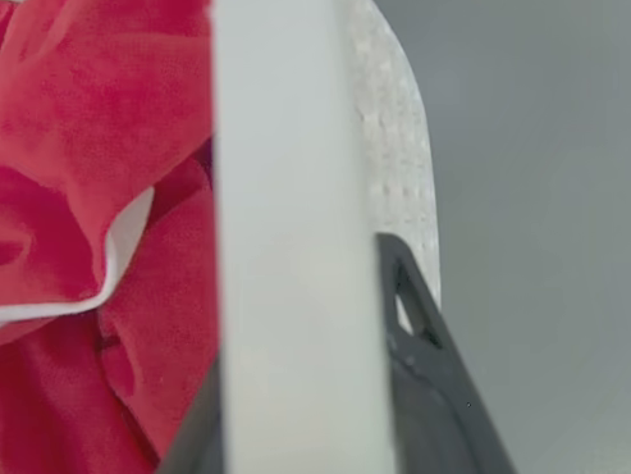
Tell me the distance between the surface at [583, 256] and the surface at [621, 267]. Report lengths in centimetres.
1.1 centimetres.
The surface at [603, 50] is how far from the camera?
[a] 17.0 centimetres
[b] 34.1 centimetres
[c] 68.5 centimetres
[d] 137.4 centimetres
[a]
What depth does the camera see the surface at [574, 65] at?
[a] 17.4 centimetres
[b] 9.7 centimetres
[a]
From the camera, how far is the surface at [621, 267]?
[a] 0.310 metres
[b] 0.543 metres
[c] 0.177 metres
[c]
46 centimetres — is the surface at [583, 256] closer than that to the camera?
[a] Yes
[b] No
[a]
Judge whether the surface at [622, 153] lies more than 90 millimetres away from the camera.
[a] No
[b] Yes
[b]
